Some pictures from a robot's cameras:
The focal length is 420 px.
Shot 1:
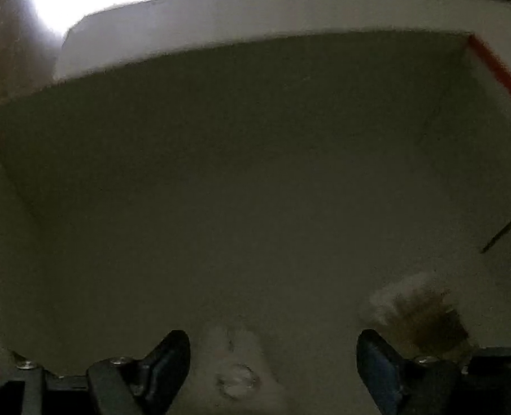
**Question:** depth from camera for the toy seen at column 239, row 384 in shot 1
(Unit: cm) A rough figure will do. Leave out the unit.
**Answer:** 18

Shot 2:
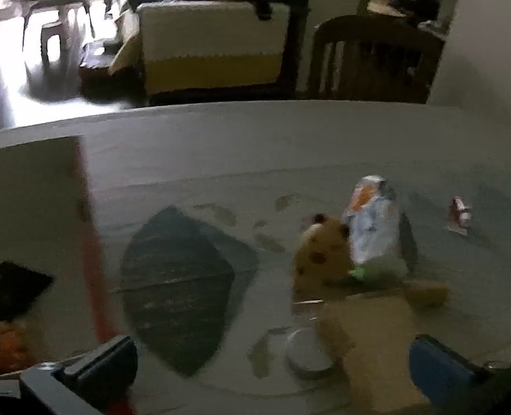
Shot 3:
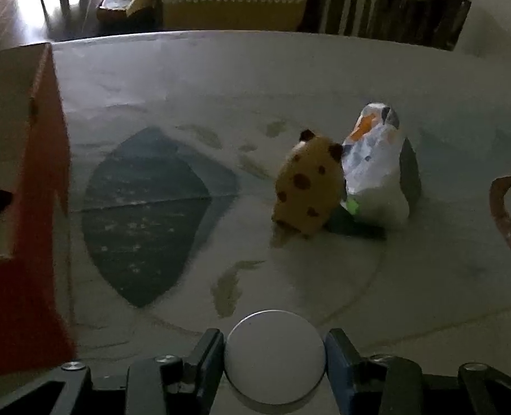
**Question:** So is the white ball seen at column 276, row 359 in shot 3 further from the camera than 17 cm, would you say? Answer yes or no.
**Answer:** No.

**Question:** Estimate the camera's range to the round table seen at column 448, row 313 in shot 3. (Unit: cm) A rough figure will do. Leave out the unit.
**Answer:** 28

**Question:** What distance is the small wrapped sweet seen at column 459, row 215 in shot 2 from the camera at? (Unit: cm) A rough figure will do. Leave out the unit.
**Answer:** 45

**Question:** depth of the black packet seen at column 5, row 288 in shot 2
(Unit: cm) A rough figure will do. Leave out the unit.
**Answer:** 29

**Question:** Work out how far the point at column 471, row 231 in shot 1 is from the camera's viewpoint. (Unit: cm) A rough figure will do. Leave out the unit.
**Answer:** 27

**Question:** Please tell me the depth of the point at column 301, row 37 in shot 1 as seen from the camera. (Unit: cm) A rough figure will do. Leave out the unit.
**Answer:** 20

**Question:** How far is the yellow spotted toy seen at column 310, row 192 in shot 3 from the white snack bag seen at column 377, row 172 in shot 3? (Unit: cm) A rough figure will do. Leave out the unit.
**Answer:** 5

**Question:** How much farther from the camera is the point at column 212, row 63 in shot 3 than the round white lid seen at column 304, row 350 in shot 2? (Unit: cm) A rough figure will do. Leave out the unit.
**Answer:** 19

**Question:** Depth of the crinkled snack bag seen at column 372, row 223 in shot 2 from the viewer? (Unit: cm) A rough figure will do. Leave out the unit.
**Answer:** 35

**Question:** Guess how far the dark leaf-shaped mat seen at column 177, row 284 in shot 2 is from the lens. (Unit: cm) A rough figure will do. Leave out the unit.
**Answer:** 36

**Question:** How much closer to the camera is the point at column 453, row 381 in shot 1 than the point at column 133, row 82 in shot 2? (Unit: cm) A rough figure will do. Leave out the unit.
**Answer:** 239

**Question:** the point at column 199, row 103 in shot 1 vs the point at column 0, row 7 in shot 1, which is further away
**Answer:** point at column 0, row 7 in shot 1

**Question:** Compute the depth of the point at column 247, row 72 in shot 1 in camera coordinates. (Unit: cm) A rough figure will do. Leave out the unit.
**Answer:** 21

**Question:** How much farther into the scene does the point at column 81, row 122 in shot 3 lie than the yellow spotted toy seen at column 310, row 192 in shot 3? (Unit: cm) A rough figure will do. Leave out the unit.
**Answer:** 10

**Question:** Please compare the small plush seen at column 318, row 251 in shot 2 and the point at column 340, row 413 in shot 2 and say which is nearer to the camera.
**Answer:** point at column 340, row 413 in shot 2

